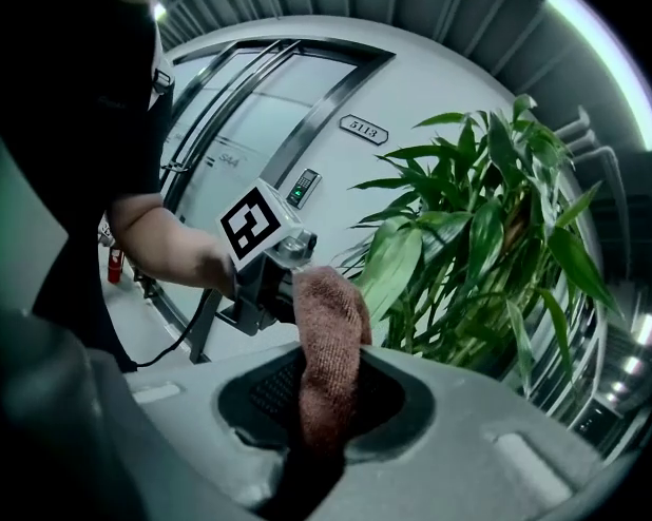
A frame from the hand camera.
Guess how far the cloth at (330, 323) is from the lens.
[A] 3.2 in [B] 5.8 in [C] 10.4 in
[A]
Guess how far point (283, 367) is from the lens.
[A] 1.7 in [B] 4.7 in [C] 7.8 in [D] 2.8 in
[D]
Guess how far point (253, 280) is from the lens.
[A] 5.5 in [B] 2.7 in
[A]
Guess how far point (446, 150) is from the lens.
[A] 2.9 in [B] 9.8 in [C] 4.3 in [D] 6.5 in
[B]
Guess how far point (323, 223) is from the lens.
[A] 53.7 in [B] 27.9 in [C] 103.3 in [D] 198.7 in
[B]
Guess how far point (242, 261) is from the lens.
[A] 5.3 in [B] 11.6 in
[A]
